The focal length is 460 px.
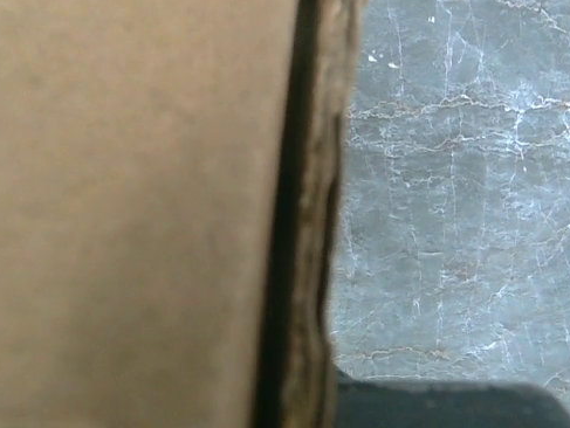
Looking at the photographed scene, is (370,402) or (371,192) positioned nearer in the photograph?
(370,402)

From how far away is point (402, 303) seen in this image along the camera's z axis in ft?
0.740

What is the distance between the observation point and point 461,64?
227 millimetres

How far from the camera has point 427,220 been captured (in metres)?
0.226

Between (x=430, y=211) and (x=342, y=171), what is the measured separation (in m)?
0.047

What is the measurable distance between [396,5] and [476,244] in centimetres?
12.1

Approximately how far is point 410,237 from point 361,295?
0.037 m

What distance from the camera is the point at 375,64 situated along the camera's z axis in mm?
221

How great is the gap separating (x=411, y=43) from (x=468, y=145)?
5.6 cm

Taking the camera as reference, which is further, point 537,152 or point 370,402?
point 537,152

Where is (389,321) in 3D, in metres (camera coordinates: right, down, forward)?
(0.051, 0.052, 0.225)

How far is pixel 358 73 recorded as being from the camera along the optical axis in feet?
0.723

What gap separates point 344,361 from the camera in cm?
22.2

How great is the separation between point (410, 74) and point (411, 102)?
0.013 m

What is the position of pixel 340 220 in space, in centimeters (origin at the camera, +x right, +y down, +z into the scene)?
(2.6, 0.3, 22.0)

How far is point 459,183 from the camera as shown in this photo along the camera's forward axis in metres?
0.228

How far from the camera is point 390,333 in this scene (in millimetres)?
225

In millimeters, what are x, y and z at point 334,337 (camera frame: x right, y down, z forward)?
(24, 60, 221)

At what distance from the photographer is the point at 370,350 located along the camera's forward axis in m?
0.224

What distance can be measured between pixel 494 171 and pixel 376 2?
9.9cm

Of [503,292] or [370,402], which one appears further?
[503,292]
